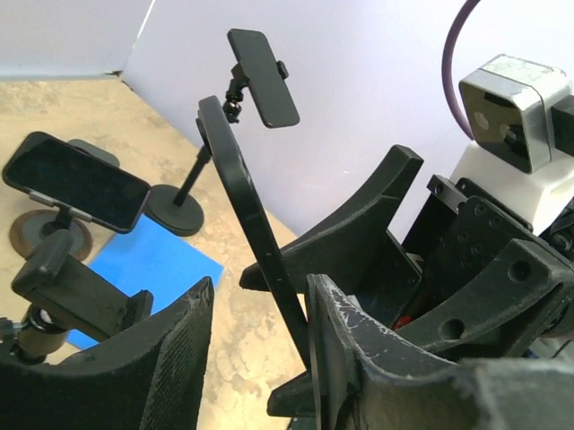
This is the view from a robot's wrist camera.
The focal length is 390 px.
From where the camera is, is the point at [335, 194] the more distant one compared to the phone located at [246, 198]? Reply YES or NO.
YES.
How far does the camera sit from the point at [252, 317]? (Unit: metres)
0.606
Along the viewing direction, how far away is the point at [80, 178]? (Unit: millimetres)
453
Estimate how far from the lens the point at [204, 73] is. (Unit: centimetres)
87.3
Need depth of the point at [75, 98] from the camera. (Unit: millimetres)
736
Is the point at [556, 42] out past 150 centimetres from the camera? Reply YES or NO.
NO.
